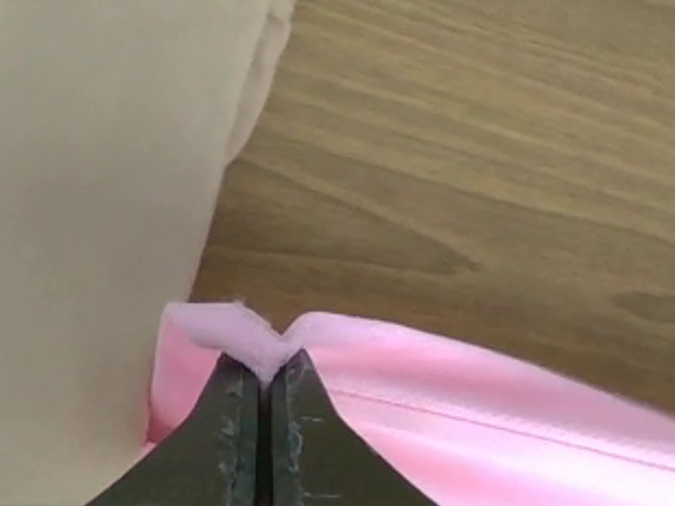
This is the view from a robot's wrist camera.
Prompt: depth of the surface at (348, 59)
I need it in meters.
Response: approximately 0.271 meters

Prompt: The surface at (27, 480) — depth? I need it in meters.
Response: approximately 0.203 meters

Prompt: does the surface at (645, 197) sit further than 0.42 meters away from the lens
Response: no

Prompt: What is the Euclidean distance between the surface at (140, 182) and the surface at (348, 59)? I need it in meters.
Response: approximately 0.085 meters

Prompt: Which is at a greater distance from the camera, the surface at (62, 164) or the surface at (505, 260)?
Response: the surface at (505, 260)

Prompt: What is the depth value of the surface at (140, 182)? I need it in meters.
Response: approximately 0.221 meters

Prompt: Give me the range from the camera to the surface at (112, 131). I need it in meters.
Response: approximately 0.221 meters

